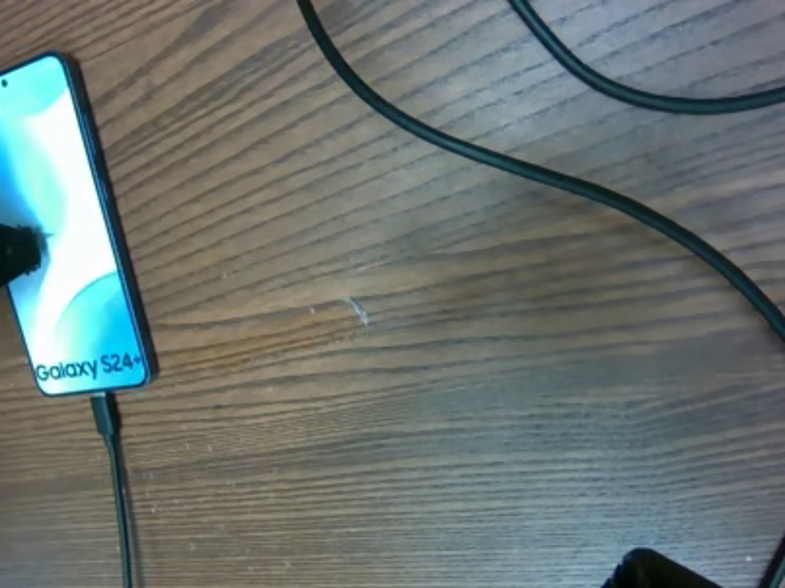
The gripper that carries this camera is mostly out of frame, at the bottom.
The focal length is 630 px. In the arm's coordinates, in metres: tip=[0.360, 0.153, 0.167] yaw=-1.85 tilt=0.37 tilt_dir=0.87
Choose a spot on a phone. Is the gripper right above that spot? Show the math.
Phone: pixel (26, 113)
Spot straight below the gripper: (461, 323)
Offset right in the picture: about -0.203 m
Offset up in the picture: about 0.083 m
Picture right, in the arm's axes = (cos(yaw), sin(yaw)) = (cos(-1.85), sin(-1.85)) = (-0.276, -0.961)
Picture up, in the arm's axes = (-sin(yaw), cos(yaw)) = (0.961, -0.276)
Move = offset right * picture right + offset up * picture up = -0.203 * (-0.276, -0.961) + 0.083 * (0.961, -0.276) = (0.136, 0.172) m
Target = tip + move = (0.360, 0.153) + (0.136, 0.172) = (0.496, 0.325) m
Distance to move = sqrt(0.136^2 + 0.172^2) = 0.219 m
Lined up (within 0.02 m)? 0.219 >= 0.02, so no
